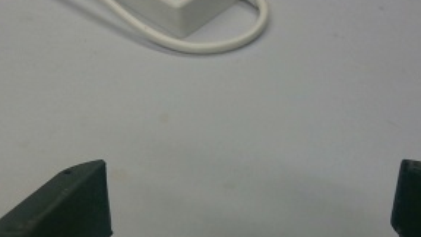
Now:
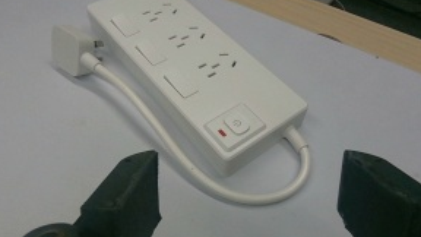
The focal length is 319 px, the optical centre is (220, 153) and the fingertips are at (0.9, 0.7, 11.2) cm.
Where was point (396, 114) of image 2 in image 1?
out of view
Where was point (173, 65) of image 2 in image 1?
out of view
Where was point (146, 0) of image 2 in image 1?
out of view
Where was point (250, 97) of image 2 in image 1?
out of view
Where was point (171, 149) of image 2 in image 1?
[122, 17]
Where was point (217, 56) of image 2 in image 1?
out of view
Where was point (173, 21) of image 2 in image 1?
out of view
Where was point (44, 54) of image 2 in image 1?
out of view
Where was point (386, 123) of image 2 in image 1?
out of view
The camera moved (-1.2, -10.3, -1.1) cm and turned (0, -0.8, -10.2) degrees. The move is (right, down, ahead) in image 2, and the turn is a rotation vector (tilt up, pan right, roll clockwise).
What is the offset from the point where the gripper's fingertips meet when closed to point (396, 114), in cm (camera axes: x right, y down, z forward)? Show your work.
In image 1: out of view, so can't triangulate
Depth by eye ≈ 28.1 cm
Right of the camera ≈ 15.7 cm
Down from the camera ≈ -3.4 cm
Offset = (right, down, depth) - fingertips = (15.7, -3.4, 28.1) - (0.9, 0.7, 11.2) = (14.8, -4.1, 16.9) cm
Between the fingers? no
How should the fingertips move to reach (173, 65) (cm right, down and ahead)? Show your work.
In image 1: out of view, so can't triangulate
Depth by eye ≈ 26.1 cm
Right of the camera = (x - centre x) · depth / focal length = (173 - 220) · 26.1 / 319 = -3.8 cm
Down from the camera = (y - centre y) · depth / focal length = (65 - 153) · 26.1 / 319 = -7.2 cm
Offset = (right, down, depth) - fingertips = (-3.8, -7.2, 26.1) - (0.9, 0.7, 11.2) = (-4.7, -7.9, 14.9) cm
Between the fingers? no
